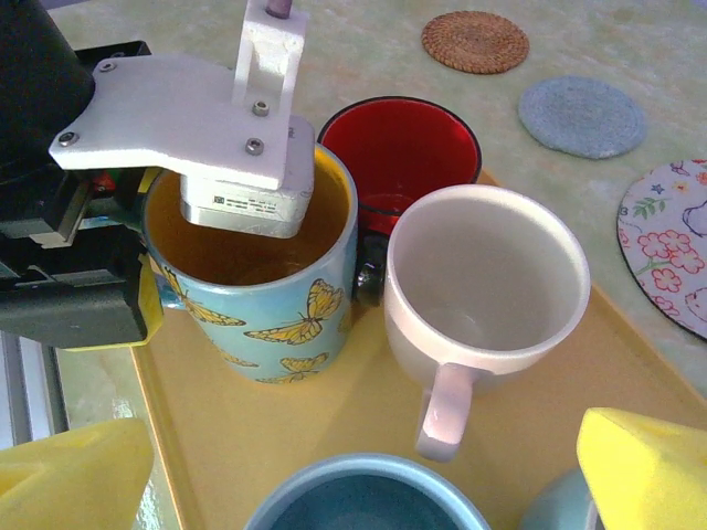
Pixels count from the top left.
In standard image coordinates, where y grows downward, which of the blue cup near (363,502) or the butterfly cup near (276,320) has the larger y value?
The blue cup.

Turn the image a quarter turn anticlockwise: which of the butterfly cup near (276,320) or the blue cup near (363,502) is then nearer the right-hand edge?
The blue cup.

